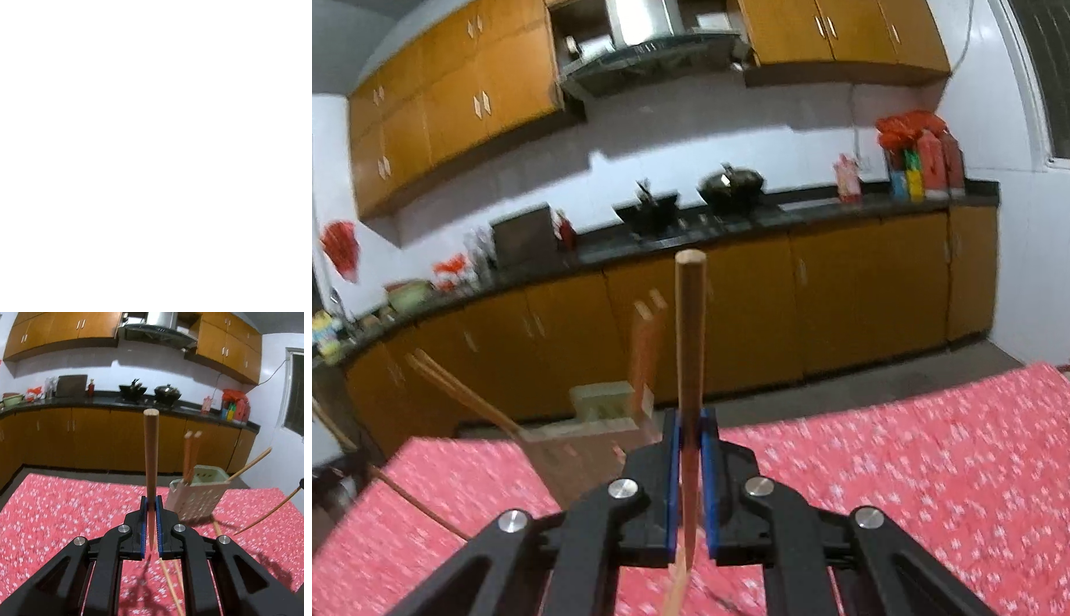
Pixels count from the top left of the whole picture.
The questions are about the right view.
viewer distance to point <913, 229>	1.3 m
viewer distance to point <440, 535>	0.3 m
viewer distance to point <916, 504>	0.3 m
viewer distance to point <990, 359>	1.3 m
viewer distance to point <462, 73>	1.3 m
viewer distance to point <525, 327>	1.5 m
distance point <525, 327> to point <990, 359>	2.3 m
point <887, 407> depth value	0.4 m
